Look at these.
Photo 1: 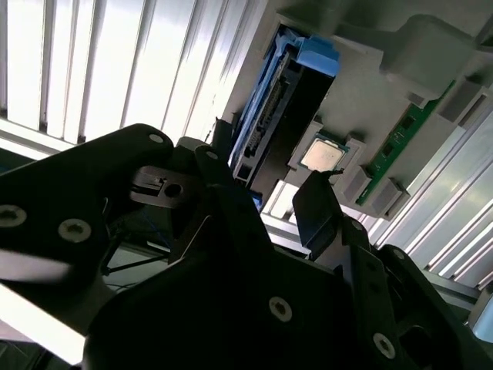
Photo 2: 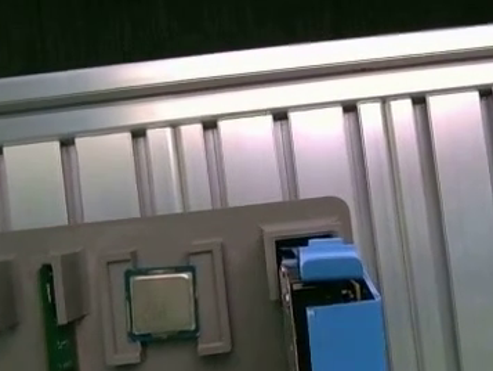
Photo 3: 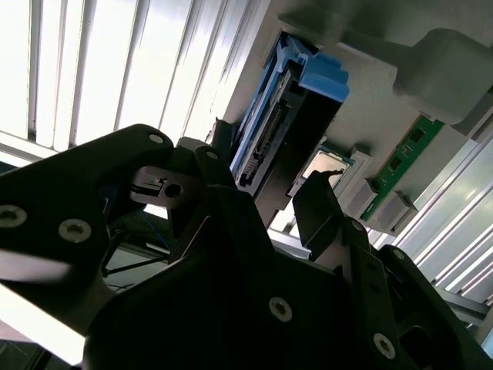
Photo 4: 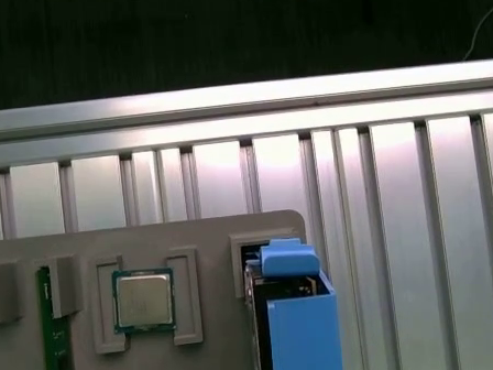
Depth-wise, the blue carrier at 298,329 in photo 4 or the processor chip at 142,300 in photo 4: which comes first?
the blue carrier
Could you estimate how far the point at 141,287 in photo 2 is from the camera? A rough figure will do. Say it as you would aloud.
eleven inches
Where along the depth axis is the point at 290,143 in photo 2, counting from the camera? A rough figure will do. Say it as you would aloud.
twelve inches
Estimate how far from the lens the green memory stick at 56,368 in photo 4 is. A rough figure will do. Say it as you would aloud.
ten inches
